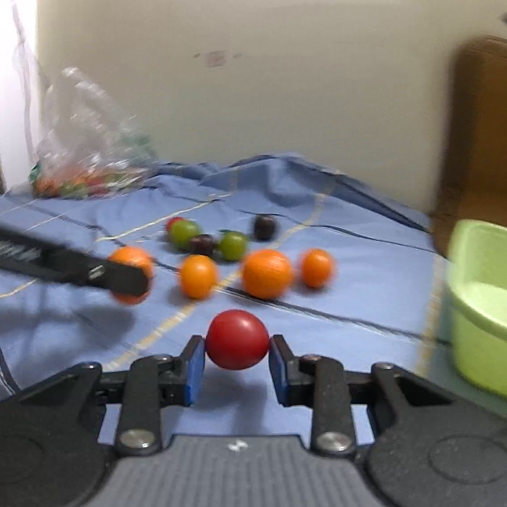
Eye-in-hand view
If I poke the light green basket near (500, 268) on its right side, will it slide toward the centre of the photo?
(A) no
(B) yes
(B) yes
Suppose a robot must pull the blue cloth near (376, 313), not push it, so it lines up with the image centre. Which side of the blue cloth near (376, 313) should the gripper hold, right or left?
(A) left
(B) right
(A) left
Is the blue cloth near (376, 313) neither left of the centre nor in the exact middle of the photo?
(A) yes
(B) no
(A) yes
